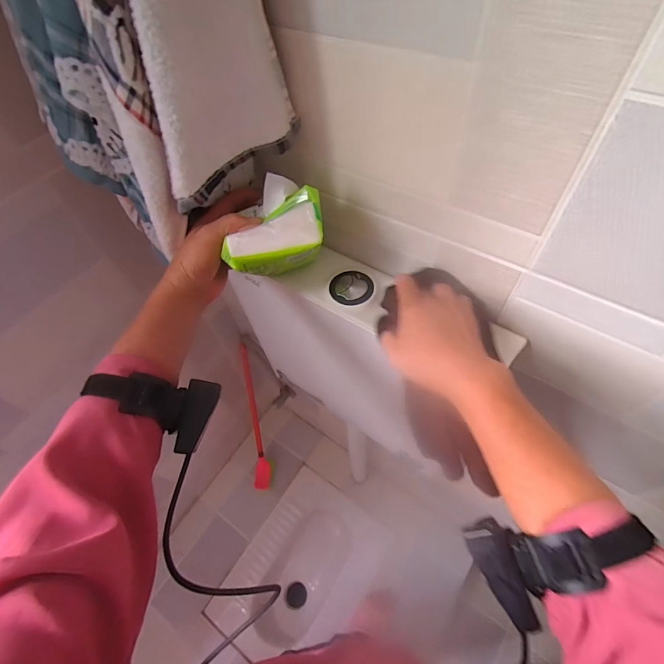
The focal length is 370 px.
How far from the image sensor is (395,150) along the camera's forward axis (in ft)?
1.098

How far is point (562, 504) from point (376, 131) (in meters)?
0.335

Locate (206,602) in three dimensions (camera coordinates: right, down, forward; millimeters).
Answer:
(-389, 841, 1136)

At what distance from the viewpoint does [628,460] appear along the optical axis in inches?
17.60

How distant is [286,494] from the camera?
4.235 feet

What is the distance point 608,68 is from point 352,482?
1.266 m

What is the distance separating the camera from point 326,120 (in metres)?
0.357

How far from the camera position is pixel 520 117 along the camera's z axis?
0.255 metres

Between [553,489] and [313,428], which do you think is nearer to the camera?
[553,489]

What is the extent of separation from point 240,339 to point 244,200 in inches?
24.82

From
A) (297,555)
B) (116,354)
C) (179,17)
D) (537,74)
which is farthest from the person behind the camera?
(297,555)

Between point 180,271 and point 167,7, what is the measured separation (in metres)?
0.202

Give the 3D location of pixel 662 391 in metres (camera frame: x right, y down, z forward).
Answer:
(0.317, 0.057, 0.351)

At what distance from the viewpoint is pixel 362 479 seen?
127.3 cm

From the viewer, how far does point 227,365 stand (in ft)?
3.271

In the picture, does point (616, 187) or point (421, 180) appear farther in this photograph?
point (421, 180)

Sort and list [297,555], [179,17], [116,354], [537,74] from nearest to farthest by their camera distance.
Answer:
[537,74]
[179,17]
[116,354]
[297,555]

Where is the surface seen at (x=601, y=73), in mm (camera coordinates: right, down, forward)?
(159, -153, 216)

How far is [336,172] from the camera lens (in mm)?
395

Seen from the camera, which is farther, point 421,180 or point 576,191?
point 421,180

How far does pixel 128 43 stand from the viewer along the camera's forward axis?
0.266m

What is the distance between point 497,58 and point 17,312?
799 mm

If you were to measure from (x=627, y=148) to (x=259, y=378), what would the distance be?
1060 mm
